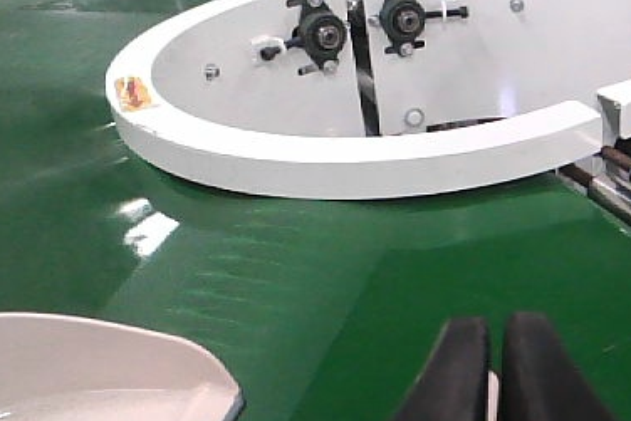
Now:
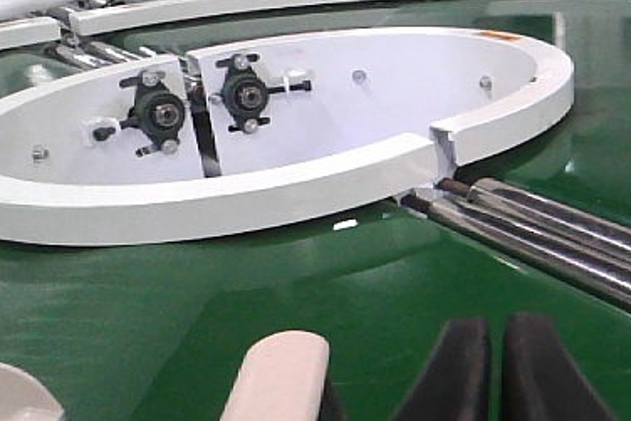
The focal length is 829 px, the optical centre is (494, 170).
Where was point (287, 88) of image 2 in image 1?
[444, 13]
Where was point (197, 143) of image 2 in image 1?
[354, 62]
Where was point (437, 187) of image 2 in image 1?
[597, 155]
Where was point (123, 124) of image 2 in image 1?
[288, 44]
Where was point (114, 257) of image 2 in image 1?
[283, 209]
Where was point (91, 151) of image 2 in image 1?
[258, 69]
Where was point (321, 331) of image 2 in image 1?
hidden
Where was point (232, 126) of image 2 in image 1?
[388, 48]
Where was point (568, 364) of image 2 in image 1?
on the gripper
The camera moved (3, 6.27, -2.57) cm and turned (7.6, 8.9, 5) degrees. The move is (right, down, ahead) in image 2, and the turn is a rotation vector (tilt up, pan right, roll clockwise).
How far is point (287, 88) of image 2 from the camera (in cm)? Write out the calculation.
Match in image 1: (444, 13)
Lens distortion: small
Without the rotation = (444, 13) rotated by (-7.6, -8.9, -5) degrees = (305, 133)
Shift in y = 133 - 88 = 45 px
Pixels from centre = 133 - 170 = -37 px
Depth = (focal length × move down - pixels from centre × move ahead) / shift = (829 × 6.27 - (-37) × (-2.57)) / 45 = (5197.83 - 95.09) / 45 = 5102.74 / 45 = 113.4 cm
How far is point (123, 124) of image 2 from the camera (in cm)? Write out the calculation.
Match in image 1: (288, 44)
Lens distortion: small
Without the rotation = (288, 44) rotated by (-7.6, -8.9, -5) degrees = (141, 176)
Shift in y = 176 - 124 = 52 px
Pixels from centre = 176 - 170 = 6 px
Depth = (focal length × move down - pixels from centre × move ahead) / shift = (829 × 6.27 - 6 × (-2.57)) / 52 = (5197.83 - (-15.42)) / 52 = 5213.25 / 52 = 100.3 cm
